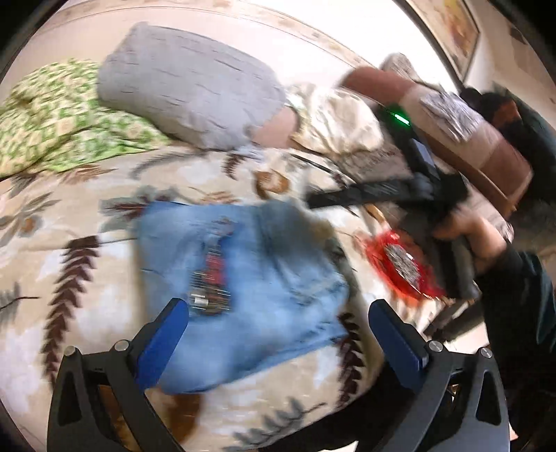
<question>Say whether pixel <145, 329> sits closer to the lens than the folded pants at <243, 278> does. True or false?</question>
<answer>true</answer>
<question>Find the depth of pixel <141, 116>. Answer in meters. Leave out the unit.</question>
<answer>0.409</answer>
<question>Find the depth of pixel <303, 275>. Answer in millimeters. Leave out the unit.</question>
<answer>214</answer>
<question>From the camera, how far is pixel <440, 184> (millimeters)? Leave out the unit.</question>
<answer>144</answer>
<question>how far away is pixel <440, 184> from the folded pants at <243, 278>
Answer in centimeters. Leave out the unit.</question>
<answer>20.0</answer>
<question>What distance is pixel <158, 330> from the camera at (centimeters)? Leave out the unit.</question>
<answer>7.5</answer>
